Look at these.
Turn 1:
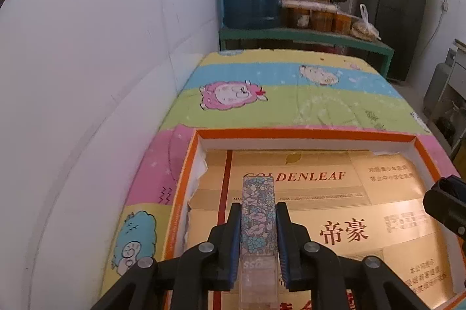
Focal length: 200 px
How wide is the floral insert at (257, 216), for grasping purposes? 0.7in
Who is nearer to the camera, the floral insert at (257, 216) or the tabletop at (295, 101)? the floral insert
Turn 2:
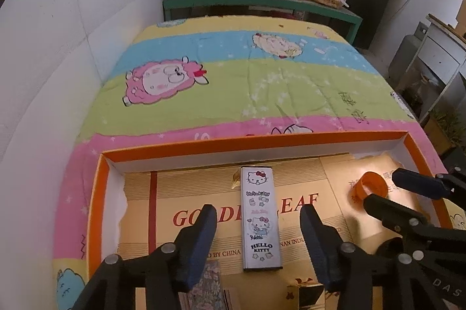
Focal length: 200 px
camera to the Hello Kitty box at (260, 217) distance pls 5.2in
